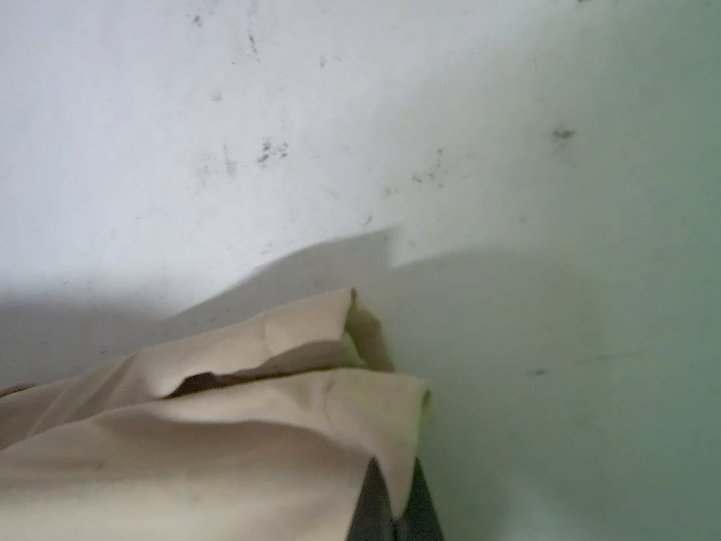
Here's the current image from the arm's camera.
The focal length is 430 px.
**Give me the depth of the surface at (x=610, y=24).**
9.1 centimetres

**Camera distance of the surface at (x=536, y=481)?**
10.0 centimetres

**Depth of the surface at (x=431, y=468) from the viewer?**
11.1 centimetres

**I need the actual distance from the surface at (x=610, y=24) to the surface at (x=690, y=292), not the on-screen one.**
5.9 centimetres

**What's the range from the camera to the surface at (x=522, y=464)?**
10.2 centimetres

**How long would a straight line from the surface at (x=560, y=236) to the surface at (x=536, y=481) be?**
5.4 centimetres

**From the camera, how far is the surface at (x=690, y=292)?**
8.5 centimetres

